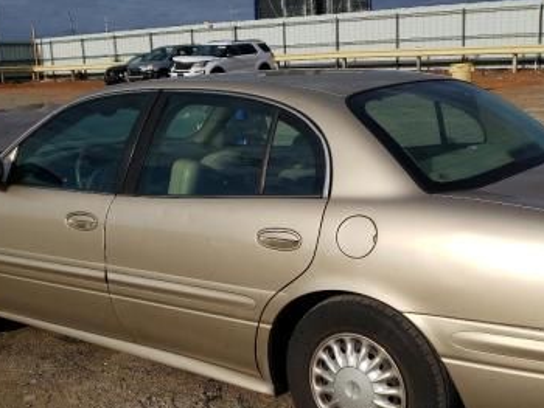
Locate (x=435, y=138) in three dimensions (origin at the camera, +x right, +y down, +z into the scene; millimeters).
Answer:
(696, -275, 3376)

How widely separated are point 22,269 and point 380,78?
2.04m

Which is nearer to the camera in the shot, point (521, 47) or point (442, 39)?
point (521, 47)

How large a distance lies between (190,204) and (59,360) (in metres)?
1.53

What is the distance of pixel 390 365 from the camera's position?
2.87m

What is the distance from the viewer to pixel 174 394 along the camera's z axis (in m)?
3.86

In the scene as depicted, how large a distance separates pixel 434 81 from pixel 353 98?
72cm

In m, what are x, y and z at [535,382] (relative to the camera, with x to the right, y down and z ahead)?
(0.88, 0.59, 2.57)

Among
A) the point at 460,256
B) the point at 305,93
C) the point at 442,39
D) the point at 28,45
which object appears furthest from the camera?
the point at 28,45

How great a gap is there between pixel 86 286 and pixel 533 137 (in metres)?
2.23

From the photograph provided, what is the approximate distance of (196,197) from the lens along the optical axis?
3.44m

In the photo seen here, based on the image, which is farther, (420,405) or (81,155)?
(81,155)

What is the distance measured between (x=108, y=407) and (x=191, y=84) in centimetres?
158

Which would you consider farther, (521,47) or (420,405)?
(521,47)

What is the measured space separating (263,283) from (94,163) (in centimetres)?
127

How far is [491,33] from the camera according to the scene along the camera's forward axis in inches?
1336

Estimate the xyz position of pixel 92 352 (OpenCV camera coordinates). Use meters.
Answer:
(-1.01, 0.84, 4.47)

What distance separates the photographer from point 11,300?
4.29 meters

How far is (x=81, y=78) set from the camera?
155ft

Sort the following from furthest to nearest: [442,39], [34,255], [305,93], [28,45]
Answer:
[28,45] → [442,39] → [34,255] → [305,93]

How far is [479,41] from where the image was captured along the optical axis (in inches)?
1350

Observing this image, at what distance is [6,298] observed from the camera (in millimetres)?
4305

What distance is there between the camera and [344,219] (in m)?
2.94
